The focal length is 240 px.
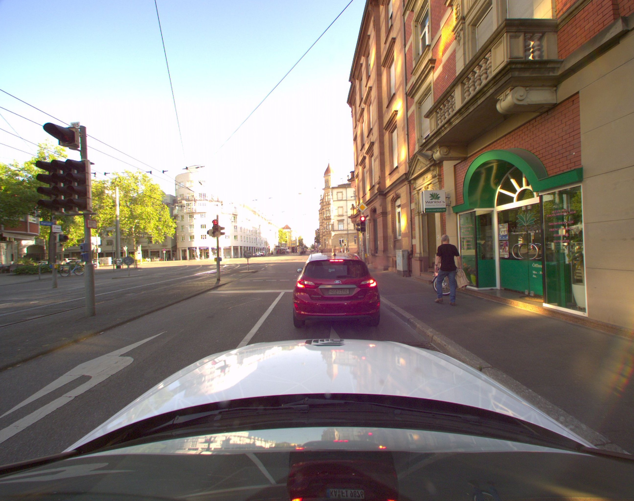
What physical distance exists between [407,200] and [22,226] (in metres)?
31.4

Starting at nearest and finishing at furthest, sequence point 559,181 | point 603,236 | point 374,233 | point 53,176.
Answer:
point 603,236 < point 559,181 < point 53,176 < point 374,233

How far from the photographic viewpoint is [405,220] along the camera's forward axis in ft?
38.2

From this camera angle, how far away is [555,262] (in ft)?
15.1

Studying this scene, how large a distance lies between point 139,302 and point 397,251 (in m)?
10.4

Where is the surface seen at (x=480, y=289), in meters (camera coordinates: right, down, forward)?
(4.46, 1.11, 6.65)

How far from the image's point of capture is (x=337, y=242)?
62891mm

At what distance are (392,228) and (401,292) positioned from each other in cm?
683

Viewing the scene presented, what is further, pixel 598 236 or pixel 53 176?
pixel 53 176

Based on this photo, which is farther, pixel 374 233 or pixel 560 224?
pixel 374 233

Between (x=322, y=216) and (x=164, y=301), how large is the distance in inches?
2589

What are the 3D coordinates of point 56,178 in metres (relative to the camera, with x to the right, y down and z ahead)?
(-5.62, -1.49, 5.04)

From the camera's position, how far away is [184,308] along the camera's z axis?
21.3ft

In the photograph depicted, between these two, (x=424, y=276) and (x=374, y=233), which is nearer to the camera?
(x=424, y=276)

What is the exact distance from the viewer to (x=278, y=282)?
11.4m

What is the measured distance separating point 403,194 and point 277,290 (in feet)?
25.1

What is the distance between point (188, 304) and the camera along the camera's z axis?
6.84 m

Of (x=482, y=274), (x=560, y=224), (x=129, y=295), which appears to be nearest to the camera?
(x=560, y=224)

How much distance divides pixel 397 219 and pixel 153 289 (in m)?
12.3

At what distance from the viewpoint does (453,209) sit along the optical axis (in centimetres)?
734

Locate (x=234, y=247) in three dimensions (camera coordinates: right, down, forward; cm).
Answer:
(-2634, -57, 7198)

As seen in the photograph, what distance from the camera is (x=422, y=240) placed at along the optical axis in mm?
10087

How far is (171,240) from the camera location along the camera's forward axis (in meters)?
69.8
